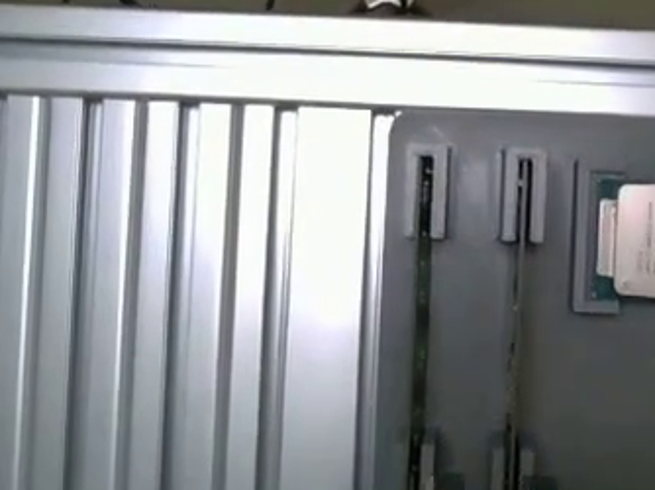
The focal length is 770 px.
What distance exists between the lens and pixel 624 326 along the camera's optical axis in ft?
0.934

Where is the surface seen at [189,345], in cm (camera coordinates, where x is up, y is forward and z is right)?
(-4.0, 32.2, -5.4)

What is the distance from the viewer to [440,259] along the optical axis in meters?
0.296

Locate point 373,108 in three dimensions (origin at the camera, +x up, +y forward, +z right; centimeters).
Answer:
(5.5, 30.9, 1.9)

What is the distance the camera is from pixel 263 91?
31.3 cm

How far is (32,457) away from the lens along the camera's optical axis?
0.332 metres

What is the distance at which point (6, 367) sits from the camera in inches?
13.09

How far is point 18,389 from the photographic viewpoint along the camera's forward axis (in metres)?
0.332

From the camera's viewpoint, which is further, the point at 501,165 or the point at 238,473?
the point at 238,473

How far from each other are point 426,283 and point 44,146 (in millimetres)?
165

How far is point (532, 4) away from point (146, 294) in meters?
0.925

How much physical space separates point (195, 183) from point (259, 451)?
0.111 m

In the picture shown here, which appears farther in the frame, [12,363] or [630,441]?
[12,363]

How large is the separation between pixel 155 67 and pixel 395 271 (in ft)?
0.418

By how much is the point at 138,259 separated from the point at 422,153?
12.7 centimetres

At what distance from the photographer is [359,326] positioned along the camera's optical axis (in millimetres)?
310

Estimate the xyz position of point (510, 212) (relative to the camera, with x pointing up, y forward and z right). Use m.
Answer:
(0.012, 0.271, 0.066)

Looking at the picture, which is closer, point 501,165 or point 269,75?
point 501,165

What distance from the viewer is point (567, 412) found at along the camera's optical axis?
28.9 cm

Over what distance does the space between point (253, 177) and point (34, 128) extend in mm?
92

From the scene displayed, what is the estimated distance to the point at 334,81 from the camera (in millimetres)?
310
